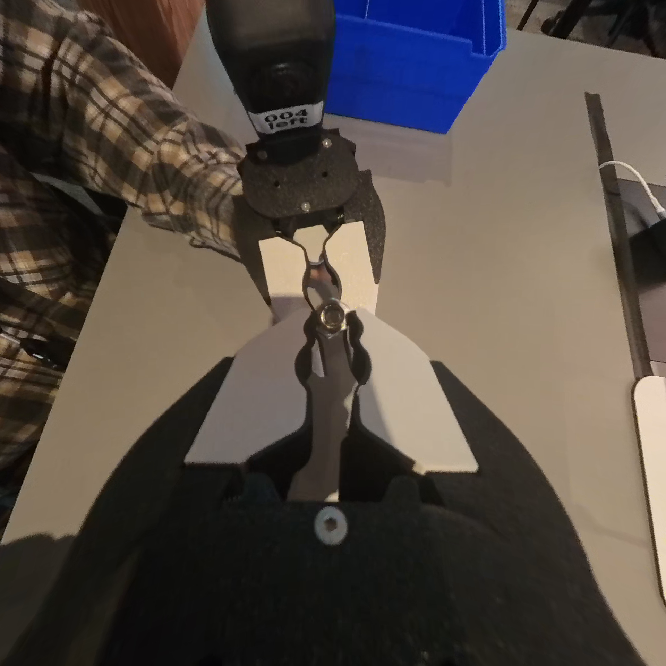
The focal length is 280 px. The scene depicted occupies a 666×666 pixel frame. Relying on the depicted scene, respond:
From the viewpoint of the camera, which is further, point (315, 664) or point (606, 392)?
point (606, 392)

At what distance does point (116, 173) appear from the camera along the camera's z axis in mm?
277

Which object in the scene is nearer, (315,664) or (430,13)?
(315,664)

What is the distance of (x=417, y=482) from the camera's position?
0.062 meters

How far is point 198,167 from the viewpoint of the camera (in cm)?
24.2

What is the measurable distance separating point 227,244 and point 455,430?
0.825ft

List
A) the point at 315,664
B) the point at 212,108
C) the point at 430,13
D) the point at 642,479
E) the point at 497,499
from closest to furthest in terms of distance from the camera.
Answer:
1. the point at 315,664
2. the point at 497,499
3. the point at 642,479
4. the point at 212,108
5. the point at 430,13

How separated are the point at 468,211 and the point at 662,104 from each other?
404 millimetres

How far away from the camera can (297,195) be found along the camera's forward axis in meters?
0.169

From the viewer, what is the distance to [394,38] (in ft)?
0.908

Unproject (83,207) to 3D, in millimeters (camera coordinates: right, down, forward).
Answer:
(-348, -175, 390)

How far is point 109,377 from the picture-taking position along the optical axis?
0.261 metres

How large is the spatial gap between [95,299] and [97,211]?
0.312 m

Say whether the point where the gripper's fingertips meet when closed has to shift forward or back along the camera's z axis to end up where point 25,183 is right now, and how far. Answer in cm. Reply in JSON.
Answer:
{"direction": "forward", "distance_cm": 14.1}

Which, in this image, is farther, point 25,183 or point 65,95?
point 25,183

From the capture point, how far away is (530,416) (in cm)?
28.5

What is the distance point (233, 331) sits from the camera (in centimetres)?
28.3

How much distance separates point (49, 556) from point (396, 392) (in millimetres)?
323

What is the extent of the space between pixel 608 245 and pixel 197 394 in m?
0.488

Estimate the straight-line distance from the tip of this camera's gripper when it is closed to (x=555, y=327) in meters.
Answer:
0.303

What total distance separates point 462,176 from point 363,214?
27.2 cm

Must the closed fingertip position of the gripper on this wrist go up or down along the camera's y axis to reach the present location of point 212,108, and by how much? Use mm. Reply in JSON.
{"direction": "up", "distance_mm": 275}

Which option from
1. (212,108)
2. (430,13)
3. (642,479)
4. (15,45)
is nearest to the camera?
(15,45)

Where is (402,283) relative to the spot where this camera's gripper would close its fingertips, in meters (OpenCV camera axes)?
(0.078, -0.046, 0.170)

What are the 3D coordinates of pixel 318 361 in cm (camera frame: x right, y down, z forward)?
(-0.9, 1.7, 17.3)

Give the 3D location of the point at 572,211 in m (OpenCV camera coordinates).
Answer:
(0.310, -0.158, 0.361)

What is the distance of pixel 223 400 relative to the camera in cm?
7.8
